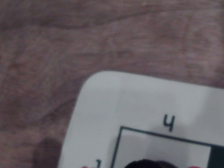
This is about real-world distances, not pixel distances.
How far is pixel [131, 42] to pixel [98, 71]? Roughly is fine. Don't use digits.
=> Nineteen millimetres.
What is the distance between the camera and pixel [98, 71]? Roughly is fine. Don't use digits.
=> One hundred fifty-two millimetres.
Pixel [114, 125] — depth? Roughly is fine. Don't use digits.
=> One hundred forty-one millimetres.
